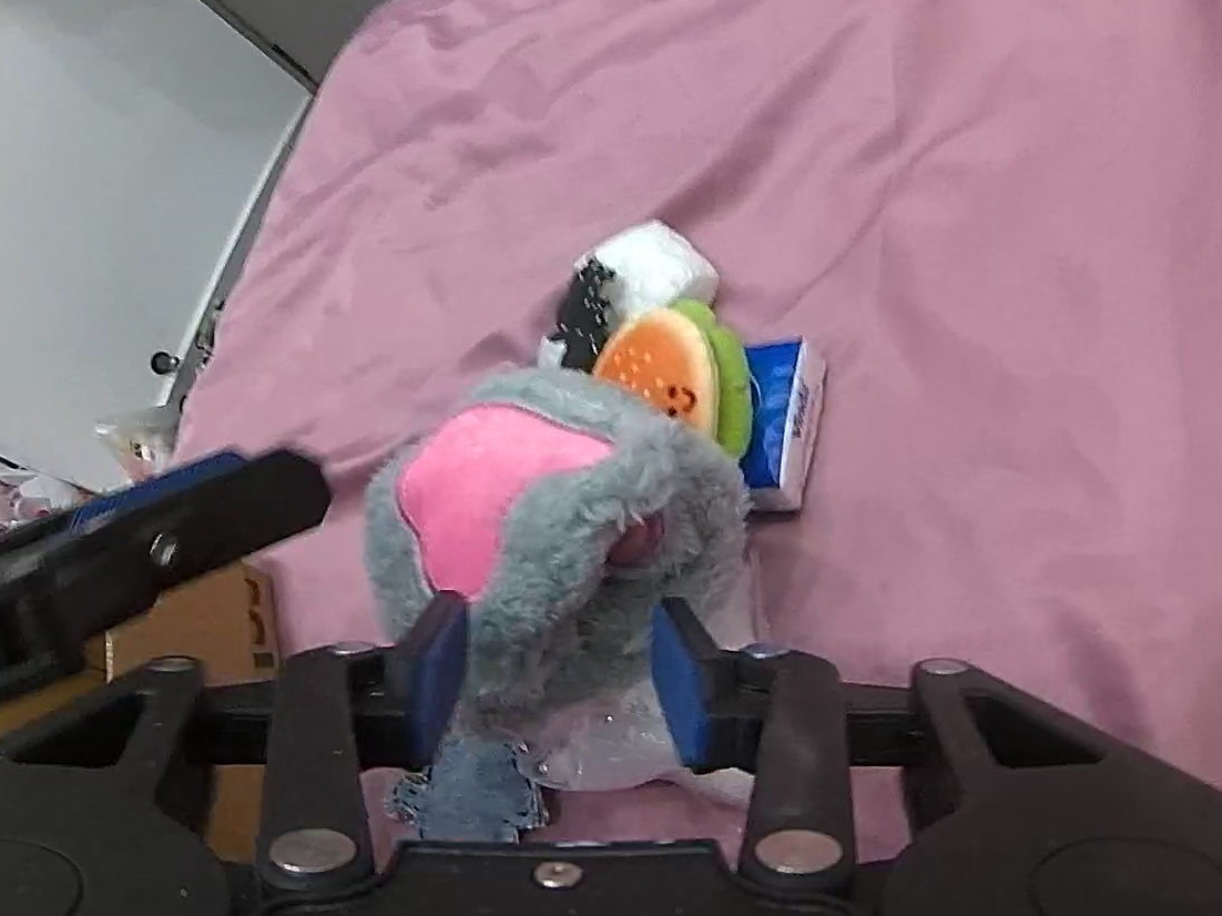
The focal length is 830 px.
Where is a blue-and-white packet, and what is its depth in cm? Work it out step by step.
Pixel: (785, 421)
Edge pixels: (775, 514), (787, 339)
Span in the image = sqrt((787 - 775)^2 + (514 - 339)^2) = 175 px
True span: about 5.5 cm
Distance = focal length * true span / span in the image = 830 * 5.5 / 175 = 26.1 cm
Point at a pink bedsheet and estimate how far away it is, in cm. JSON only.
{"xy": [1090, 128], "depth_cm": 22.5}
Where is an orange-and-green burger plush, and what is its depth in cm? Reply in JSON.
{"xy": [674, 377], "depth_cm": 23.9}
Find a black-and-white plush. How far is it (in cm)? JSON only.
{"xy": [630, 288], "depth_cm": 29.3}
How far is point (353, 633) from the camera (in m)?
0.344
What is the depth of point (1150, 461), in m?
0.178
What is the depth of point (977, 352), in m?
0.227
